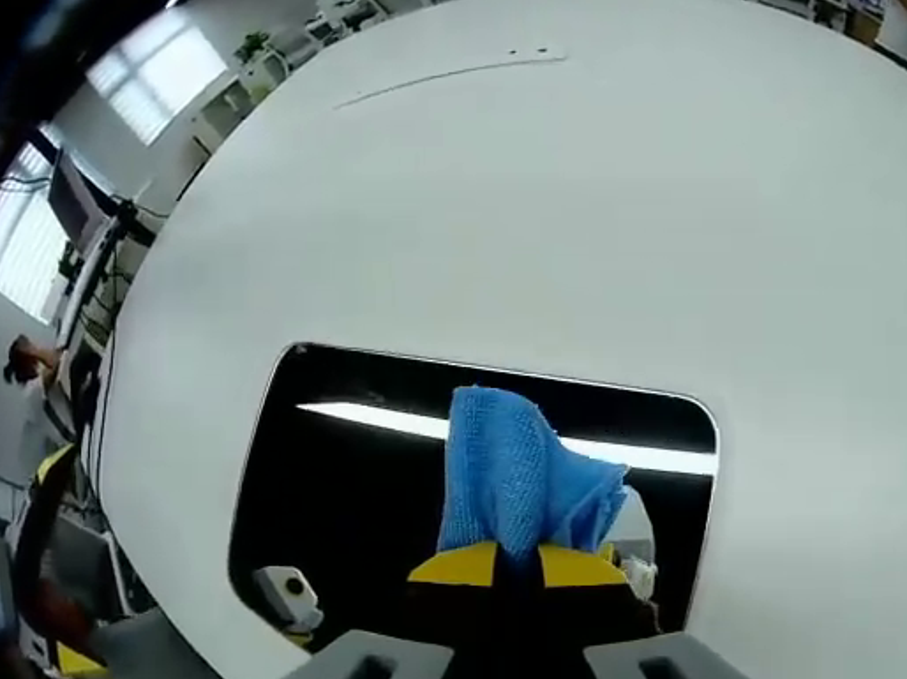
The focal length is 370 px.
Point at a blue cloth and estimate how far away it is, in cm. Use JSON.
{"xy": [521, 492], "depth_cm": 10.8}
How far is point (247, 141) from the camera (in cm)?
43.6
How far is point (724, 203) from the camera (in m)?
0.167
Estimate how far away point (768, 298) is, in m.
0.143
